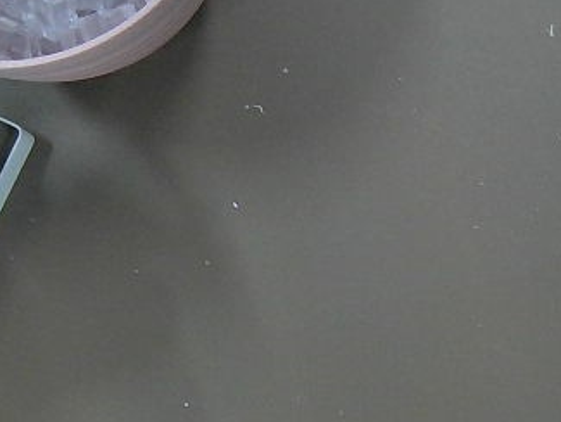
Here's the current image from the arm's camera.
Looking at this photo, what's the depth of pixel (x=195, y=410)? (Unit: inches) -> 16.7in
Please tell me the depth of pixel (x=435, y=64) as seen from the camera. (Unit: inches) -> 17.3in
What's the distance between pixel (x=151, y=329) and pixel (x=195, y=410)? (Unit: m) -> 0.050m
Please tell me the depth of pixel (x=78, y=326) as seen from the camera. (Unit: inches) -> 17.5in
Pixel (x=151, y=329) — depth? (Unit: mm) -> 438mm
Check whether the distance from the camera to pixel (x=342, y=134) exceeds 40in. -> No
